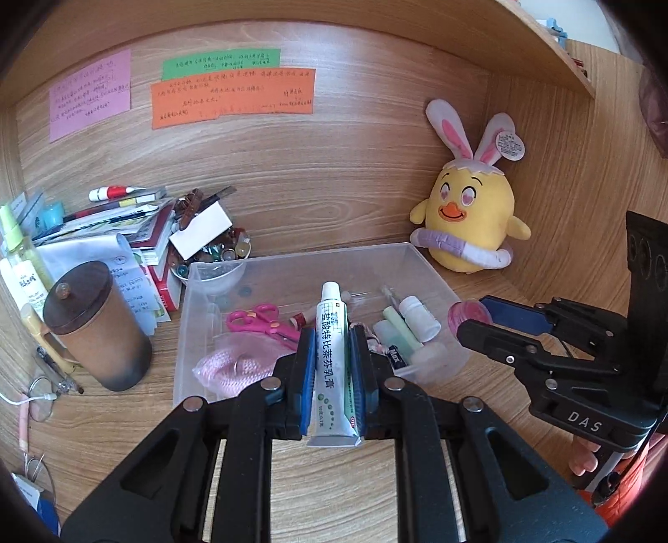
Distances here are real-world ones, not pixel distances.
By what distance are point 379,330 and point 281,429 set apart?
0.216 meters

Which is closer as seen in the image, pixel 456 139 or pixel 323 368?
pixel 323 368

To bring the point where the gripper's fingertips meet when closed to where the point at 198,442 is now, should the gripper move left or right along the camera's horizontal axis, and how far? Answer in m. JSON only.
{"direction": "left", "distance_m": 0.037}

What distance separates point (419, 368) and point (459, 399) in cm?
10.3

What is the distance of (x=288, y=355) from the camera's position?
10.0 centimetres

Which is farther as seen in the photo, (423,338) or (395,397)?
(423,338)

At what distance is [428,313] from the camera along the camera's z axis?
0.843 feet

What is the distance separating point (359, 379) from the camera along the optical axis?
0.082 metres

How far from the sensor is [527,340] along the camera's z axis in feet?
0.349

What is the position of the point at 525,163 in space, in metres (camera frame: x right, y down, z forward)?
(0.310, -0.172, 0.303)

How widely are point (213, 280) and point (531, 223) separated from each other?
1.529ft

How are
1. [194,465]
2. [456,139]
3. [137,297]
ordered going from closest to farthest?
1. [194,465]
2. [137,297]
3. [456,139]

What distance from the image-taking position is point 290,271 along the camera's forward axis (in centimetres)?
28.1

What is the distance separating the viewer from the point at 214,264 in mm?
247

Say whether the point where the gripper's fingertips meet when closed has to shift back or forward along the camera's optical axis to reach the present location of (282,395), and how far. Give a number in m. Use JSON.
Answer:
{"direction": "back", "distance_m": 0.054}

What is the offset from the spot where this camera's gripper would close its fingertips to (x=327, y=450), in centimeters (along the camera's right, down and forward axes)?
(-0.6, 11.9, 5.0)

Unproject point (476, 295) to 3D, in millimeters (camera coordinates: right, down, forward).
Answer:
(219, 39, 351)

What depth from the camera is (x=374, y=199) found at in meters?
0.406

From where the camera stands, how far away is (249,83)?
0.776 ft

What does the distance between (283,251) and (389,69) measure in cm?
32.2

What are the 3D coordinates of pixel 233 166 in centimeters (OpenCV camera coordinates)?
(-13.1, -13.5, 29.7)

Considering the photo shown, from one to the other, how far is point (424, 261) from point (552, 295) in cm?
25.2

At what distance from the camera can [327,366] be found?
4.14 inches

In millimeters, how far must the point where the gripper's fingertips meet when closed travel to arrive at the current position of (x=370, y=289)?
212

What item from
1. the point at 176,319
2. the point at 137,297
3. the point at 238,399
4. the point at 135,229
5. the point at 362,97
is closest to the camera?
the point at 238,399

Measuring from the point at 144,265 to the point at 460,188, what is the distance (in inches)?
16.24

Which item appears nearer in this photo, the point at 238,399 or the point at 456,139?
the point at 238,399
